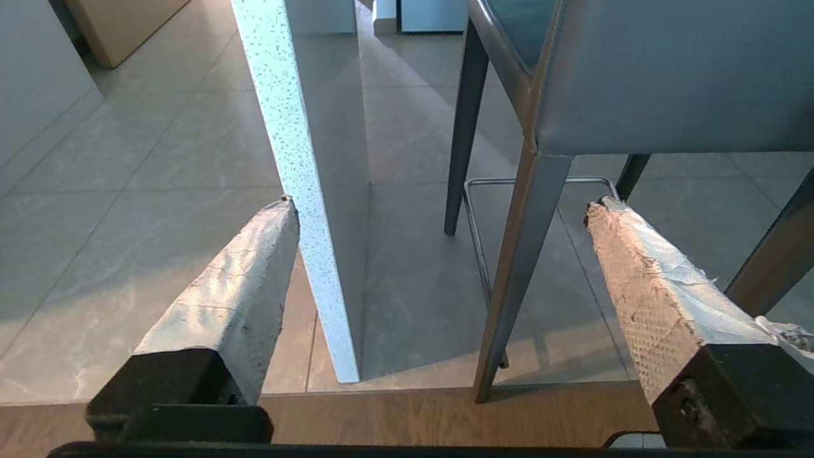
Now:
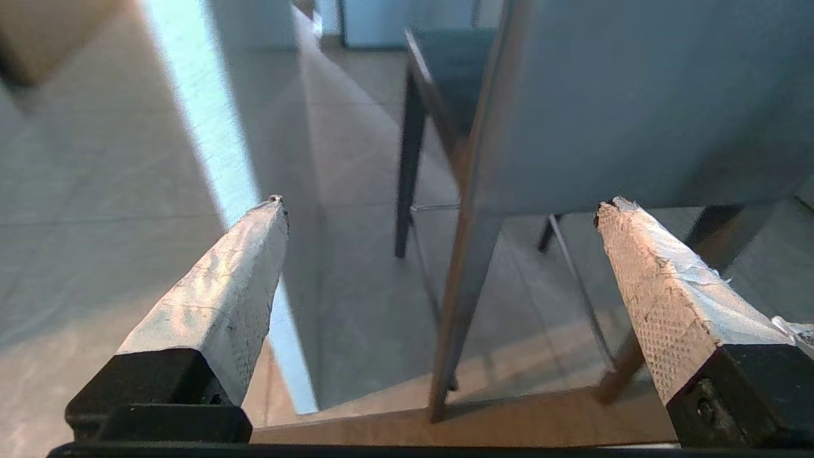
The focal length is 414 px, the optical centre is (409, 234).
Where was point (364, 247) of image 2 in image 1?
[412, 224]
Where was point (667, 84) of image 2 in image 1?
out of view
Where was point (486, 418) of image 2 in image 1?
[537, 403]
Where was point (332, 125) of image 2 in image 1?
[385, 106]
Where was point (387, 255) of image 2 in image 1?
[437, 233]
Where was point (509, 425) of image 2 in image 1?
[562, 413]
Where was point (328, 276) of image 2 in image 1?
[375, 250]
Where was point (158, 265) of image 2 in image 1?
[211, 232]
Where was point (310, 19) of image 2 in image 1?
[369, 8]
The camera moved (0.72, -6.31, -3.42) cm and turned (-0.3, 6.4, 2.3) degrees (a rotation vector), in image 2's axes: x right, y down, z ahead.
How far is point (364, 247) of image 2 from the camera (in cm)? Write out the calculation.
In image 1: (412, 224)
Lens distortion: small
Corrected for the turn = (412, 224) rotated by (0.3, -6.4, -2.3) degrees = (365, 223)
Disparity in y = 223 - 247 = -24 px
Pixels from centre = 223 - 234 = -11 px
Depth = (focal length * move down - pixels from centre * move ahead) / disparity = (414 * (-6.31) - (-11) * (-3.42)) / (-24) = (-2612.34 - 37.62) / (-24) = -2649.96 / (-24) = 110.4 cm
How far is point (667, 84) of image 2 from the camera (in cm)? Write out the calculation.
In image 1: out of view, so can't triangulate
Depth ≈ 31.8 cm
